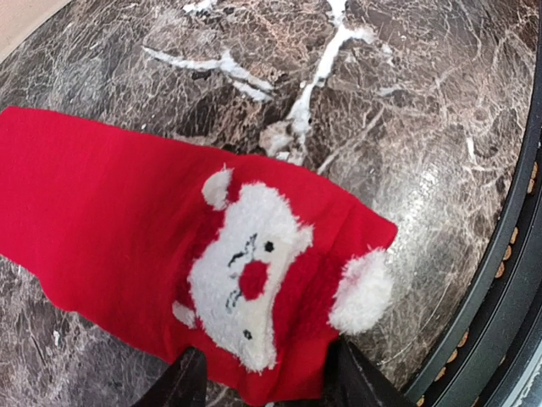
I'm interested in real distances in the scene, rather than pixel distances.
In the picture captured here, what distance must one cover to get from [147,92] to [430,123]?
122 millimetres

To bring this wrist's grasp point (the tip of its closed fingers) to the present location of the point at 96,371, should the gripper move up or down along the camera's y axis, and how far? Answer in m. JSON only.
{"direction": "down", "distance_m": 0.025}

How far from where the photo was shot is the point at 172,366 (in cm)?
7.1

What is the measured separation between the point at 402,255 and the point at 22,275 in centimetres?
18.0

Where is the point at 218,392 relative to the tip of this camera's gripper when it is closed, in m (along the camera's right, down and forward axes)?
(-0.020, 0.022, 0.007)

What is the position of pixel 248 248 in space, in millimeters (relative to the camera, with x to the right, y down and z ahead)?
(-5, 13, 87)

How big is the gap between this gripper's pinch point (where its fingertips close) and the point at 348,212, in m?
0.06

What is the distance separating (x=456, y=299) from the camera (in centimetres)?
9.3

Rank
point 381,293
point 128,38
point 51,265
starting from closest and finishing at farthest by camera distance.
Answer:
point 381,293 → point 51,265 → point 128,38

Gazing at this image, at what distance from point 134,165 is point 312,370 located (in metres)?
0.10

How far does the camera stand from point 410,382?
0.09m

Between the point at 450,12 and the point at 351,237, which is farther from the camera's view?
the point at 450,12

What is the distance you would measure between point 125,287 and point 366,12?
0.16 meters

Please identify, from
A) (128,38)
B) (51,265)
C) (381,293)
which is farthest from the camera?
(128,38)

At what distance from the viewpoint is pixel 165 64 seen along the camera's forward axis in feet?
0.39

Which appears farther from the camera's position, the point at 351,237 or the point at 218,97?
the point at 218,97

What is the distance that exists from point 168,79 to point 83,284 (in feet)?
0.31

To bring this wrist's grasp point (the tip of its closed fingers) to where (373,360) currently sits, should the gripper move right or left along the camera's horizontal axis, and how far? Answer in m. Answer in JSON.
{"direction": "right", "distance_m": 0.039}

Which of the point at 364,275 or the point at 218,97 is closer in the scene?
the point at 364,275

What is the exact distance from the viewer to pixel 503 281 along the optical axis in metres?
0.09

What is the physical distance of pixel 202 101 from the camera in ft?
0.37

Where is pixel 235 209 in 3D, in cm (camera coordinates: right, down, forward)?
(-0.9, 0.2, 9.2)

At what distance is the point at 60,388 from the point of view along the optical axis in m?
0.10

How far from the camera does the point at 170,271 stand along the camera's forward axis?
9.5cm

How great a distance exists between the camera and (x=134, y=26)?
0.12 m

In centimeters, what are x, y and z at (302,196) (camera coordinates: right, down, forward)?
(1.2, -0.3, 9.0)

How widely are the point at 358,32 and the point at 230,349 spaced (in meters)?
0.14
